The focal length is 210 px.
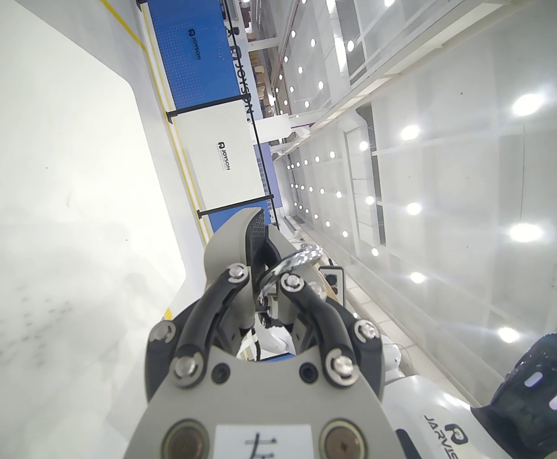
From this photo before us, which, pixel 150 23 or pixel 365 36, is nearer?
pixel 150 23

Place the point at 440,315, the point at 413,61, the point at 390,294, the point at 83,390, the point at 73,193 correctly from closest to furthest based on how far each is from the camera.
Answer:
the point at 83,390, the point at 73,193, the point at 413,61, the point at 440,315, the point at 390,294

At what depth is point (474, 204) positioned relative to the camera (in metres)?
6.20

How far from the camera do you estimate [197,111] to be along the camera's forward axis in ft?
9.48

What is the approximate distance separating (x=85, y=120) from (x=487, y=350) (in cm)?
1049.0

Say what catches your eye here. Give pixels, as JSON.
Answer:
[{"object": "silvery shackle", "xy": [300, 258]}]

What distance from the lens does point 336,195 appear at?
11867 mm

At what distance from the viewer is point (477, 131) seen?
18.774ft

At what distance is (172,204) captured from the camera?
98.68 inches

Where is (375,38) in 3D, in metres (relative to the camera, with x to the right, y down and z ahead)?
(4.017, -7.361, 7.463)

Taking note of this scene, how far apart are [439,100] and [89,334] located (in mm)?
9525

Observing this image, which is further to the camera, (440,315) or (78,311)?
(440,315)

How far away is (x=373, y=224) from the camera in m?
9.99

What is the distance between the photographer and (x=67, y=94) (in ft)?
1.03

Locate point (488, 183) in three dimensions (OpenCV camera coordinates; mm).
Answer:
(6522, -1389, 5771)

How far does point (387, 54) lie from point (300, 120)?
4.57 meters

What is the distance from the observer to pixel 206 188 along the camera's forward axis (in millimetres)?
3260

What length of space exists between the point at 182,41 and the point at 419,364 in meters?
11.92
